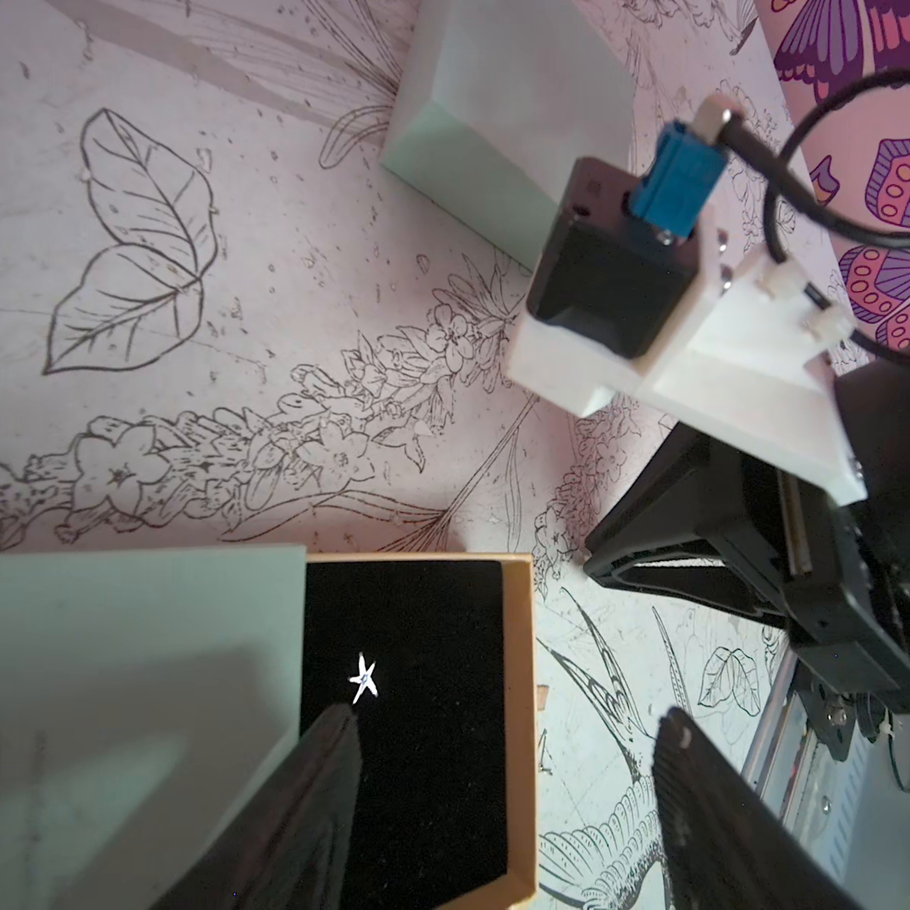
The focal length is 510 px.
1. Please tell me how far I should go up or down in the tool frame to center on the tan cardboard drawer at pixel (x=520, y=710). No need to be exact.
In the tool frame, the vertical correction needed to align with the tan cardboard drawer at pixel (x=520, y=710) is 0.05 m down.
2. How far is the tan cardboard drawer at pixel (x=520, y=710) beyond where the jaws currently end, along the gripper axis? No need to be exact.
Projected onto the approach axis, the distance from the fingertips to the tan cardboard drawer at pixel (x=520, y=710) comes to 0.04 m.
